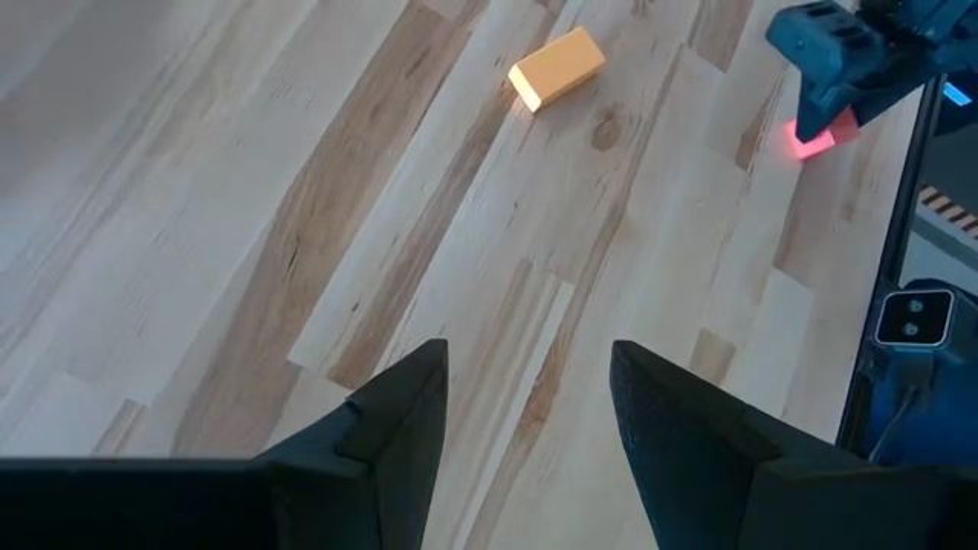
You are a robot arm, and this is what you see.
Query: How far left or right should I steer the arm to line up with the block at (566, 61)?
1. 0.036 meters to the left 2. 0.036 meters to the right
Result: 2. 0.036 meters to the right
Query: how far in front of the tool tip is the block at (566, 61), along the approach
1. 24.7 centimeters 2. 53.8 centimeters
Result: 1. 24.7 centimeters
